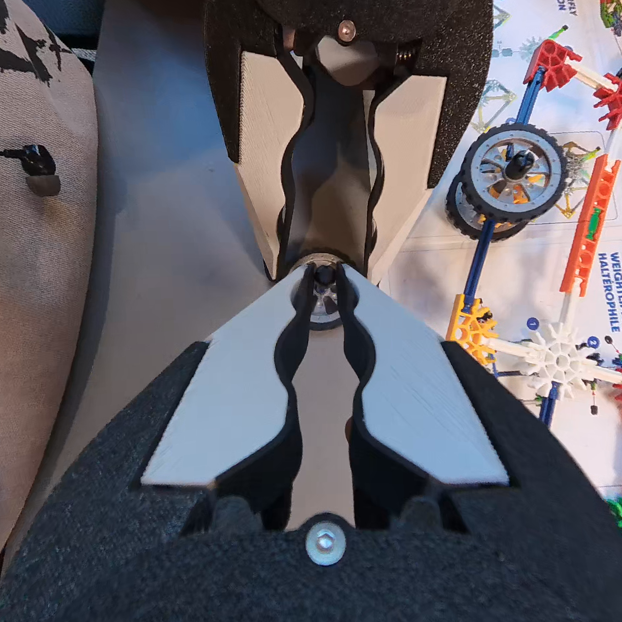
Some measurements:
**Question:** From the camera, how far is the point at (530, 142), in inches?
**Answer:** About 6.3 in.

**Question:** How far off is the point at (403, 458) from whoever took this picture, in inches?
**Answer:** About 2.6 in.

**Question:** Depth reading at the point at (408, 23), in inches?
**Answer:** About 4.5 in.

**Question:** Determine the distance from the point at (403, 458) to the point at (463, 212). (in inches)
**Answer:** About 6.3 in.

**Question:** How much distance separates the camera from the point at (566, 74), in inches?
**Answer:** About 7.0 in.

